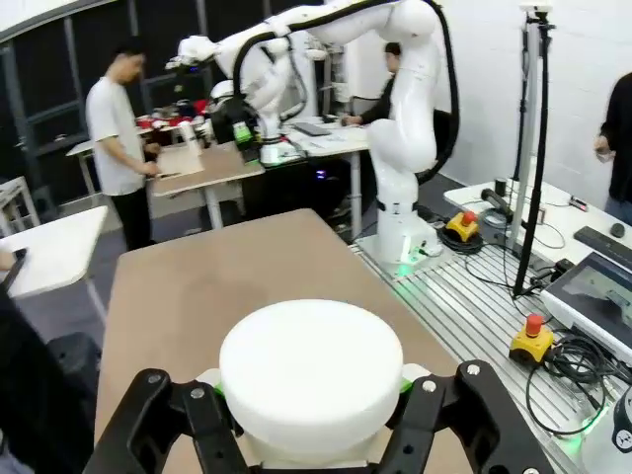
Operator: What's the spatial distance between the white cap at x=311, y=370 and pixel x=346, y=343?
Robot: About 1.4 centimetres
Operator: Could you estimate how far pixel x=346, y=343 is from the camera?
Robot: About 10.3 centimetres
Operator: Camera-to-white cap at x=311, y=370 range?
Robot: About 9.5 centimetres
